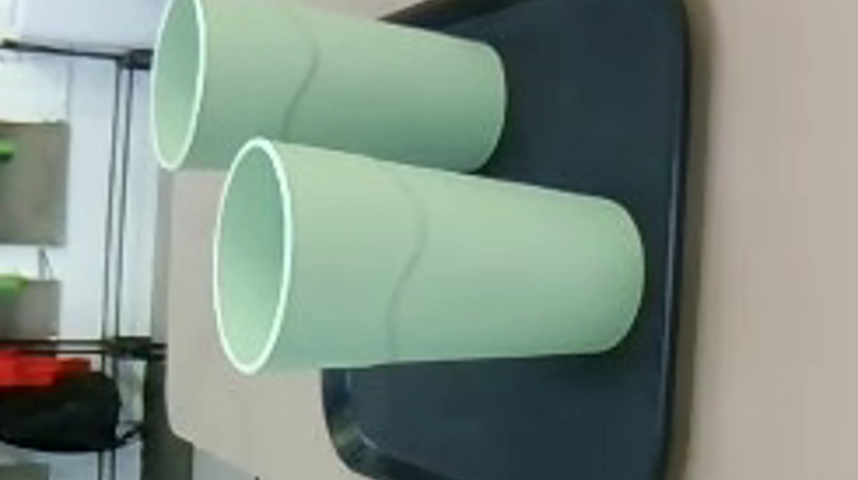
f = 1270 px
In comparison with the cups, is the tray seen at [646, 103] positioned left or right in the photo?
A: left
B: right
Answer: B
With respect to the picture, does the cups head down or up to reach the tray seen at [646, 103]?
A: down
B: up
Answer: B
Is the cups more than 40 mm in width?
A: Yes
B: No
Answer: A
